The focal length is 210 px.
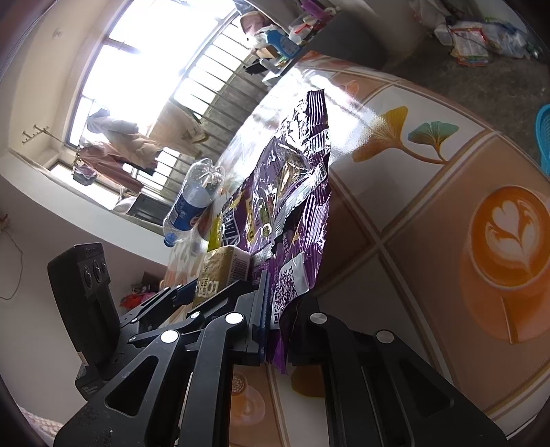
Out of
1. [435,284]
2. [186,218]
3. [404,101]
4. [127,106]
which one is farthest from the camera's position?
[127,106]

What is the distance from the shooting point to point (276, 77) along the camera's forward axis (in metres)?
0.855

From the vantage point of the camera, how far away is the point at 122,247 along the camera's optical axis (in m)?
1.191

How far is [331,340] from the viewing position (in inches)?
2.53

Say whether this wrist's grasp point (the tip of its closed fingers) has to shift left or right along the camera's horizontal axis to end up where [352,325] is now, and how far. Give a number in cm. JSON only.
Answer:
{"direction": "right", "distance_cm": 3.4}

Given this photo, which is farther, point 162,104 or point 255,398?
point 162,104

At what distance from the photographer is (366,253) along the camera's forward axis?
4.05 inches

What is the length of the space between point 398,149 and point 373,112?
5.0 cm

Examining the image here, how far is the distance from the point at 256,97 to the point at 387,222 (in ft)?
7.926

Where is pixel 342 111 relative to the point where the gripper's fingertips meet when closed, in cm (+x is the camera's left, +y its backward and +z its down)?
(-5.5, -4.0, -14.2)

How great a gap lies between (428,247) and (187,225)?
39.6 centimetres

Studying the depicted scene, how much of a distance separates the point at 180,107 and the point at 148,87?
542mm

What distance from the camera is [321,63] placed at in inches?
10.93

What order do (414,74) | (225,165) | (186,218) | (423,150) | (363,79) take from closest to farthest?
1. (423,150)
2. (363,79)
3. (186,218)
4. (225,165)
5. (414,74)

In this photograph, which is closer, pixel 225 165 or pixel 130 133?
pixel 225 165

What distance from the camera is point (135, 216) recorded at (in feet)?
5.080

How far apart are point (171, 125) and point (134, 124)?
52.3cm

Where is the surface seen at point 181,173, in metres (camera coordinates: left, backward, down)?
(1.262, -2.390, -0.659)

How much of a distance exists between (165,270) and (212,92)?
72.67 inches

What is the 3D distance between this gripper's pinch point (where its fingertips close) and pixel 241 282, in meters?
0.046

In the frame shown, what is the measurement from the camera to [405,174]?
0.099m

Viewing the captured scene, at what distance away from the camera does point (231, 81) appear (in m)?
1.839

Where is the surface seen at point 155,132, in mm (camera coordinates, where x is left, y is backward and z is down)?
(1409, -1878, -1044)

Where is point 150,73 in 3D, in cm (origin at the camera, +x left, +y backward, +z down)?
(147.5, -154.6, -171.2)

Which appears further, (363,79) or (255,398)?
(363,79)

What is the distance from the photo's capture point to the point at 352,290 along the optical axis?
0.101 metres

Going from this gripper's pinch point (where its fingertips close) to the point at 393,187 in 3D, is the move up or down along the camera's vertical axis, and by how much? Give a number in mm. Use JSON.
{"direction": "up", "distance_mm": 57}
